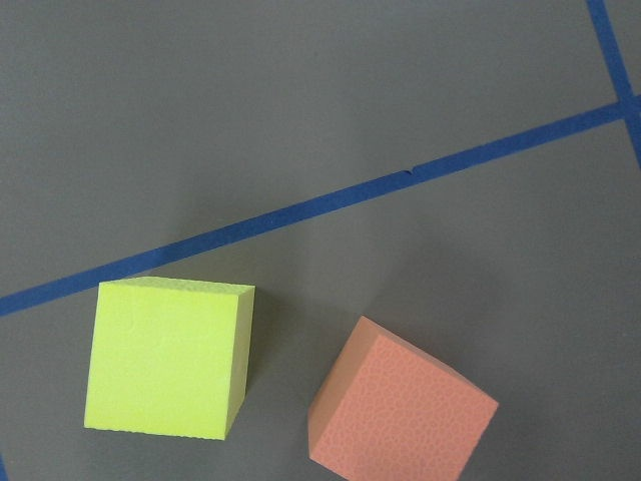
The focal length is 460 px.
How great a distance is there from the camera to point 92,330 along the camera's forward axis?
10.18 inches

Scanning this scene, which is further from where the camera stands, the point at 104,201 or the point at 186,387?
the point at 104,201

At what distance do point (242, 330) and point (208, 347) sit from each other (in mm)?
27

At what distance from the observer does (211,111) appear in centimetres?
26.2

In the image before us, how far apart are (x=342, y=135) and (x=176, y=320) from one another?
13.5 cm

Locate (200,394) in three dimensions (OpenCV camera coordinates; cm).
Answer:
(-5.1, 6.5, 19.8)

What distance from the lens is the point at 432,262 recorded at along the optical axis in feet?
0.86

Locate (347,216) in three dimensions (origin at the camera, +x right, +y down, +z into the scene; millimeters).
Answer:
(15, -14, 262)

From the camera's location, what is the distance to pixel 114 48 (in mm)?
261

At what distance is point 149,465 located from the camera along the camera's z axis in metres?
0.26

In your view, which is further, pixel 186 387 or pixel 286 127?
pixel 286 127

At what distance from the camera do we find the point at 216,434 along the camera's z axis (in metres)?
0.20

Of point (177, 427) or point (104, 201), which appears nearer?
point (177, 427)

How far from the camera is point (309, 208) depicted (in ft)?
0.86

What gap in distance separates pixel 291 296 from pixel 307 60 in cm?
13.3

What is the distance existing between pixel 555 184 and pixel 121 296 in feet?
0.77

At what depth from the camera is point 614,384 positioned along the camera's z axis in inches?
10.36

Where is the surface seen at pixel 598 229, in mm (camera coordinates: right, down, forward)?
(158, -7, 264)

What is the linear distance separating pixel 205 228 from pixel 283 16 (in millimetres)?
128

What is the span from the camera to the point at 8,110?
0.850 feet

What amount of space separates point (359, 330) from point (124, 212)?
14.5 centimetres
